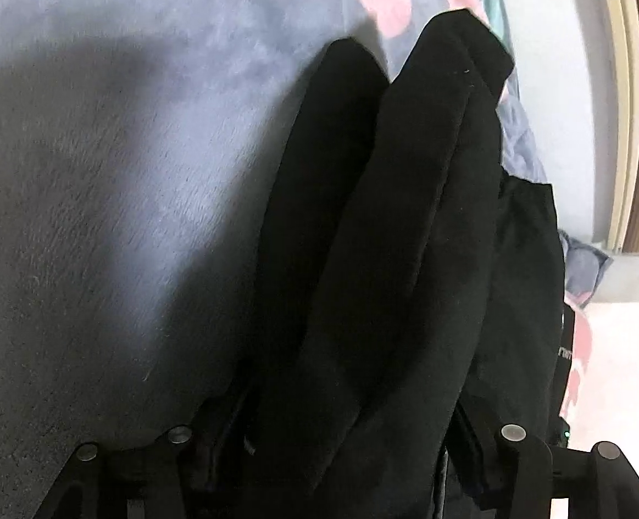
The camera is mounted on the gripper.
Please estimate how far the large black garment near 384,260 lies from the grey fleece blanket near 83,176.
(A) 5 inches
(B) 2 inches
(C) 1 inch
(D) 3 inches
D
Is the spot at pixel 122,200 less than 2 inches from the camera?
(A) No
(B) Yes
A
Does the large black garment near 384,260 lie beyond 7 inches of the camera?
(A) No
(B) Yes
A
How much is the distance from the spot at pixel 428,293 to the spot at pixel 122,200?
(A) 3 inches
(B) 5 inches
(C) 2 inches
A
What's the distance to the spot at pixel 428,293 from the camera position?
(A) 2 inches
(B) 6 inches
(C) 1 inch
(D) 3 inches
D
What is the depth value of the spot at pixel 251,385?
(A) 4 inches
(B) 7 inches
A
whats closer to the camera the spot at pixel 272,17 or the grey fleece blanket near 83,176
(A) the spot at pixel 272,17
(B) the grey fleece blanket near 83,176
B
